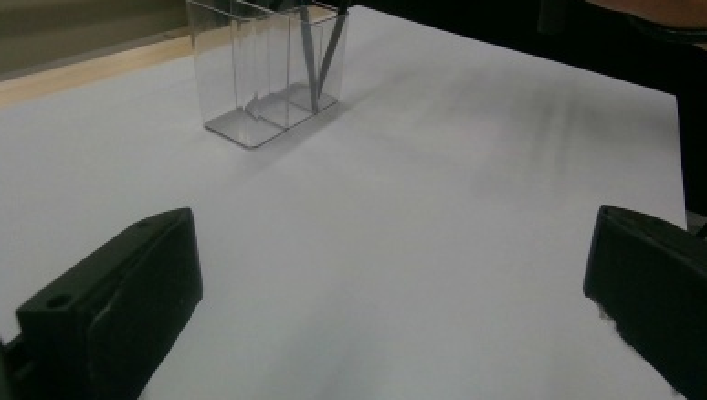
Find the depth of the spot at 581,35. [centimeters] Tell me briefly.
From where the picture was taken, the spot at 581,35 is about 77.2 centimeters away.
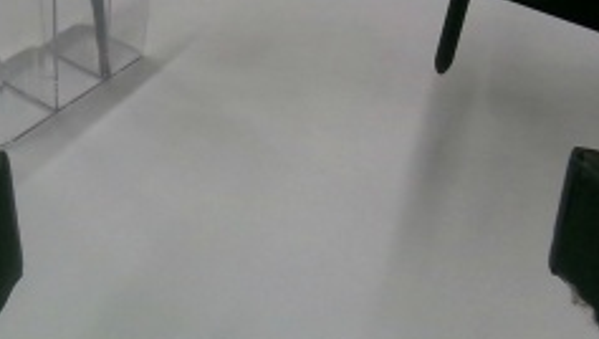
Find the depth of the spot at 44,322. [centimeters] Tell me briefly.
From where the picture was taken, the spot at 44,322 is about 19.9 centimeters away.
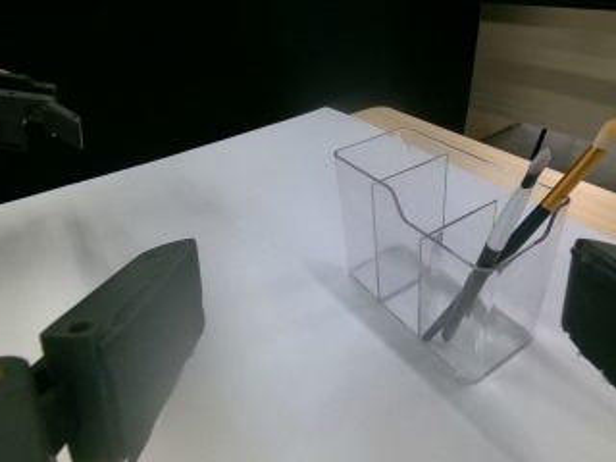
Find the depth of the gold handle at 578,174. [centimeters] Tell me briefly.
From where the picture was taken, the gold handle at 578,174 is about 18.0 centimeters away.
